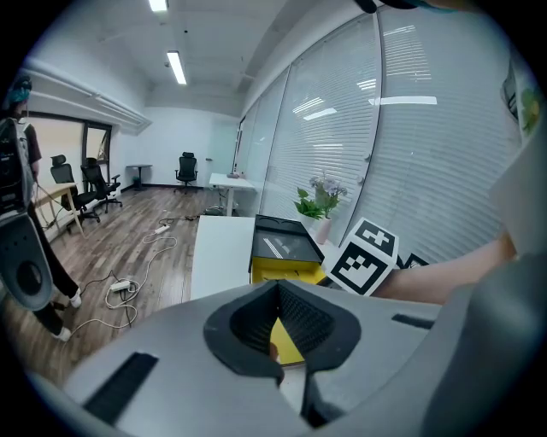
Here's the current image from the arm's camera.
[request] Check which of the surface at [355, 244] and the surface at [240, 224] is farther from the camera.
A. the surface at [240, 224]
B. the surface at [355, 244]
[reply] A.
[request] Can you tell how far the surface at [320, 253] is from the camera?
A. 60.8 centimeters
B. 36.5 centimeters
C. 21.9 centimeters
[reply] B.
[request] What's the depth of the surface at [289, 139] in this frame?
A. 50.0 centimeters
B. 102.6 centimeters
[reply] B.
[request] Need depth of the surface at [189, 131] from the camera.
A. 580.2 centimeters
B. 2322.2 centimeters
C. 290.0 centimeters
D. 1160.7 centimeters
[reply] C.
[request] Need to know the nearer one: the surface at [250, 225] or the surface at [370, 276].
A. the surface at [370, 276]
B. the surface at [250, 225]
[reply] A.
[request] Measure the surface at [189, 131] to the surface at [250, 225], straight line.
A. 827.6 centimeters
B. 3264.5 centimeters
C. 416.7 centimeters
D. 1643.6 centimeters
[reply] C.
